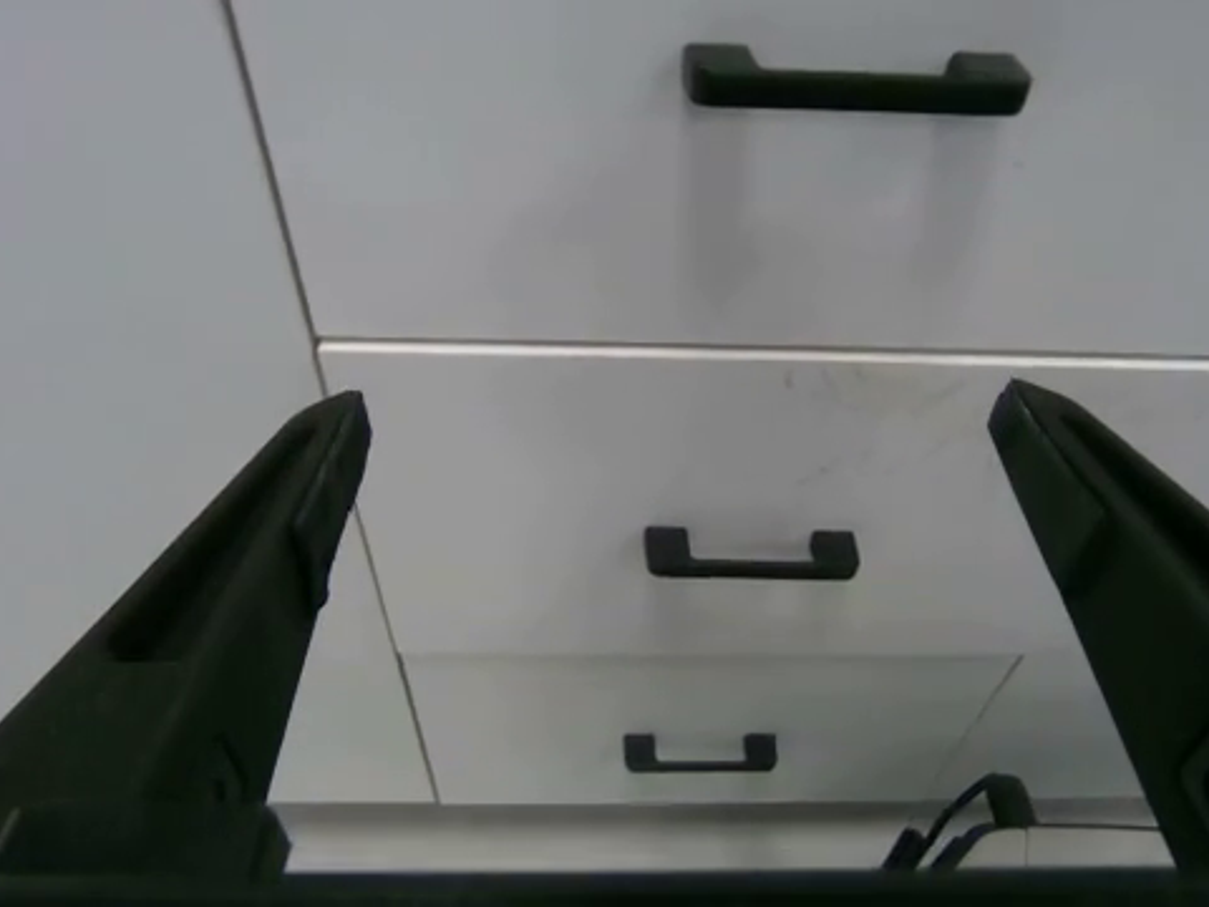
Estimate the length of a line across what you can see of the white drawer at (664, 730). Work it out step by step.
Real span: about 35.6 cm
Opposite edges: (421, 730), (965, 730)
Span in the image = 965 - 421 = 544 px
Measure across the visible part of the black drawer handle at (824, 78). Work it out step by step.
Real span: about 10.1 cm
Opposite edges: (683, 74), (1027, 85)
Span in the image = sqrt((1027 - 683)^2 + (85 - 74)^2) = 344 px
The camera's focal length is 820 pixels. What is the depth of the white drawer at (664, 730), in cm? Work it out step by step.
Distance from the camera = focal length * real span / span in the image = 820 * 35.6 / 544 = 53.7 cm
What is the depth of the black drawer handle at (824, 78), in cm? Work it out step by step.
Distance from the camera = focal length * real span / span in the image = 820 * 10.1 / 344 = 24.1 cm
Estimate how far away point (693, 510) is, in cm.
37.9
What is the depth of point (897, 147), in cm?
26.5
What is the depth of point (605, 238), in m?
0.284
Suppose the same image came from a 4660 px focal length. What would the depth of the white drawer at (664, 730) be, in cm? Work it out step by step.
Distance from the camera = focal length * real span / span in the image = 4660 * 35.6 / 544 = 305.0 cm
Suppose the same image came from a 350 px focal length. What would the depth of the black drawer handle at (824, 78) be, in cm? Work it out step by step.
Distance from the camera = focal length * real span / span in the image = 350 * 10.1 / 344 = 10.3 cm
